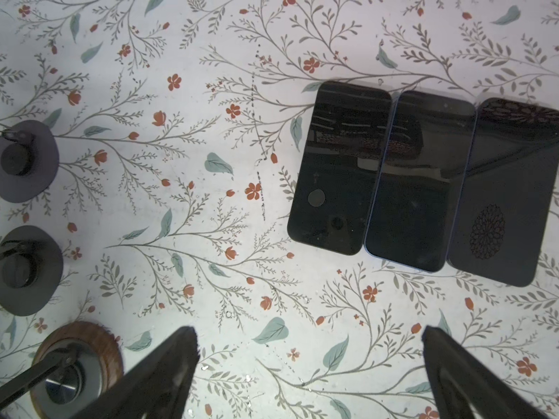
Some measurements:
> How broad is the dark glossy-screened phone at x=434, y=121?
Approx. 0.072 metres.
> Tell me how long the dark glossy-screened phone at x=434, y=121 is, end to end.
Approx. 0.148 metres.
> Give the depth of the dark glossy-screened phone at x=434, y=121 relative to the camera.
Approx. 0.219 metres.
